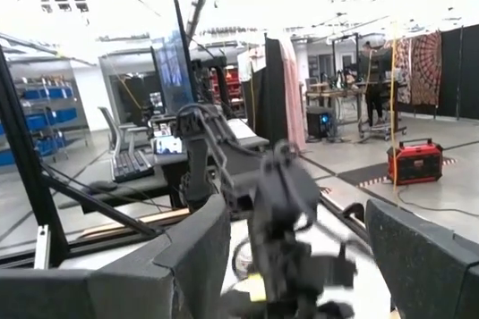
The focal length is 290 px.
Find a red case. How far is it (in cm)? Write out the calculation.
Position in the image: (419, 157)
Edge pixels: (388, 164), (442, 158)
Size in the image = √((442 − 388)² + (164 − 158)²) = 54 px
Real size ≈ 53.5 cm
Distance from the camera = focal length × real size / size in the image = 290 × 53.5 / 54 = 287.3 cm
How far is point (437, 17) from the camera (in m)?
5.08
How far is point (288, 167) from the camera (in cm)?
31.4
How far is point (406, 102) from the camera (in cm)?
610.8
